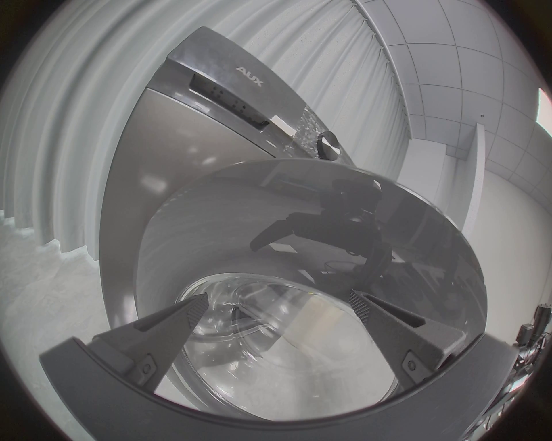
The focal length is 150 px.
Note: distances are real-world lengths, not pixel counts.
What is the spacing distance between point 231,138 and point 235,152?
0.068 feet

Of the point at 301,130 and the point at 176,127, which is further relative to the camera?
the point at 301,130

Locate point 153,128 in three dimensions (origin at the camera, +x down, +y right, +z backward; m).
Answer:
(-0.110, -0.146, -0.128)

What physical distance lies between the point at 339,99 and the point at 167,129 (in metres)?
1.23

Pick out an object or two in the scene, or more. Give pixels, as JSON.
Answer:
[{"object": "glass bowl", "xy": [277, 322]}]

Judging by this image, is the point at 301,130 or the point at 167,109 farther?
the point at 301,130

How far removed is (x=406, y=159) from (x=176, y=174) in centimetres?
310.1

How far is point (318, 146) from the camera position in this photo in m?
0.25

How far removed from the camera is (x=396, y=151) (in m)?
1.67

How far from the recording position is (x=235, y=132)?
0.18 meters

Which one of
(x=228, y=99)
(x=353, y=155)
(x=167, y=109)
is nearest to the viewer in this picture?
(x=167, y=109)

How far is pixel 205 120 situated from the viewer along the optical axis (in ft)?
0.51

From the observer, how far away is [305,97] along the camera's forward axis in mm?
733

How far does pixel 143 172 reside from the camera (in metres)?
0.14

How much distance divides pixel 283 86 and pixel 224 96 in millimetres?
98

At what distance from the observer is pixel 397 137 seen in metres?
1.59

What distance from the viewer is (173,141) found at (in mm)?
148

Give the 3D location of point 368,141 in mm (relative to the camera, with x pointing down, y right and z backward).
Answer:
(-782, 923, -1228)
